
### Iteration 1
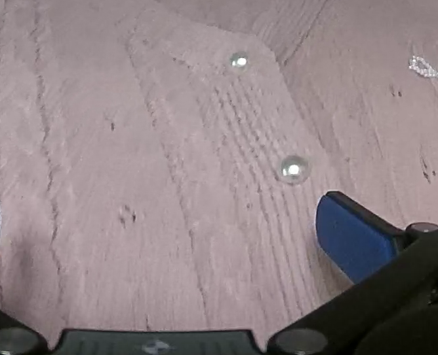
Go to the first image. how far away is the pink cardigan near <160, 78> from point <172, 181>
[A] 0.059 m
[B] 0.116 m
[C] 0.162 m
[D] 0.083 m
A
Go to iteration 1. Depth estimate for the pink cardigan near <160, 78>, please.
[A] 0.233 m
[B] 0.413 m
A

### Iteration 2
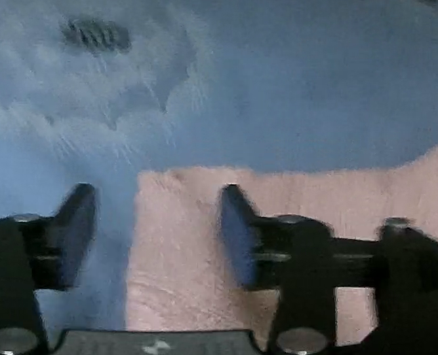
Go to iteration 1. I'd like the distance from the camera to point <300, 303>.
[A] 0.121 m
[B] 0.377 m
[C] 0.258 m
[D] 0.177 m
D
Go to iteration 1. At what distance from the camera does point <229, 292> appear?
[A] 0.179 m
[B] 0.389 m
A
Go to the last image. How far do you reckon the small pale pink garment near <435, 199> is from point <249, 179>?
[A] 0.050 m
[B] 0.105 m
B
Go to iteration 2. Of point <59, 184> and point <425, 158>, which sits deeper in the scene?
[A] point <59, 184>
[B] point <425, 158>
B
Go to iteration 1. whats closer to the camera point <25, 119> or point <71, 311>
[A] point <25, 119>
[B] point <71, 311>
B
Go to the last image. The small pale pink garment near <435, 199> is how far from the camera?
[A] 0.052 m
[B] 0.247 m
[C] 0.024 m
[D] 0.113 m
B
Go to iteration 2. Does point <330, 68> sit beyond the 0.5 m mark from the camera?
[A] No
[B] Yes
A
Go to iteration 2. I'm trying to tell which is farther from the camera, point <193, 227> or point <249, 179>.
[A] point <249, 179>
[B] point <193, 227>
A
